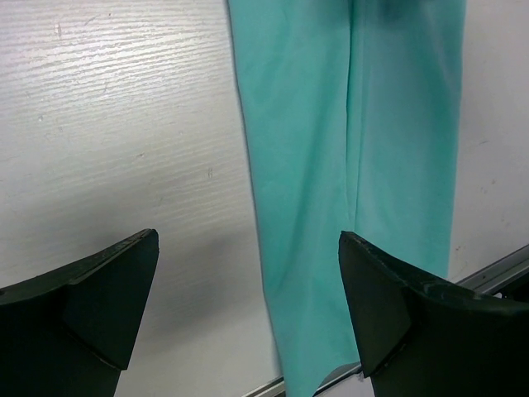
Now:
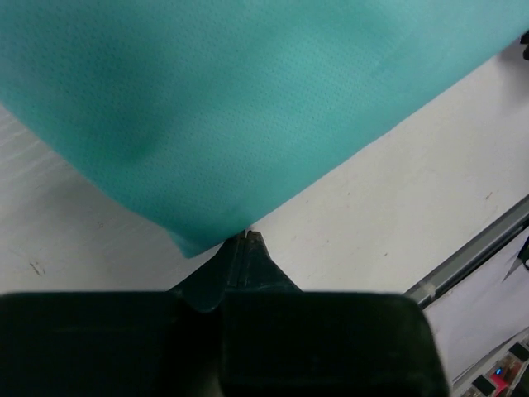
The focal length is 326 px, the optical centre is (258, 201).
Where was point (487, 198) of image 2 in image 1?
[456, 249]
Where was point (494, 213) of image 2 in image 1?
[465, 267]
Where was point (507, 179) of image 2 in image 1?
[469, 239]
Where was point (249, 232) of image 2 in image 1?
on the gripper
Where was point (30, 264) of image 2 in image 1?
[206, 169]
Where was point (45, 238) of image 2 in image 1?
[217, 158]
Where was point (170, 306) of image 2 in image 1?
on the gripper
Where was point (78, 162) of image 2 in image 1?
[248, 124]
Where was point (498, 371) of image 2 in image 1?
out of view
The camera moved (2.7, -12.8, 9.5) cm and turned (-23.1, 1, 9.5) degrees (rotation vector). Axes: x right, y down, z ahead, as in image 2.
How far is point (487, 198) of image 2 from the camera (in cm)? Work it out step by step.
Match in image 1: (456, 249)
Lens distortion: small
Without the rotation = (456, 249) rotated by (23.1, -1, -9.5) degrees = (451, 81)
Parallax in y = 81 - 198 = -117 px
Pixels from centre = 81 - 201 = -120 px
Depth = (focal length * move down - pixels from centre * move ahead) / parallax = (326 * (-12.8) - (-120) * 9.5) / (-117) = (-4172.8 - (-1140)) / (-117) = -3032.8 / (-117) = 25.9 cm
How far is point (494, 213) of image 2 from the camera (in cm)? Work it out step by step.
Match in image 1: (465, 267)
Lens distortion: small
Without the rotation = (465, 267) rotated by (23.1, -1, -9.5) degrees = (458, 99)
Parallax in y = 99 - 213 = -114 px
Pixels from centre = 99 - 201 = -102 px
Depth = (focal length * move down - pixels from centre * move ahead) / parallax = (326 * (-12.8) - (-102) * 9.5) / (-114) = (-4172.8 - (-969)) / (-114) = -3203.8 / (-114) = 28.1 cm
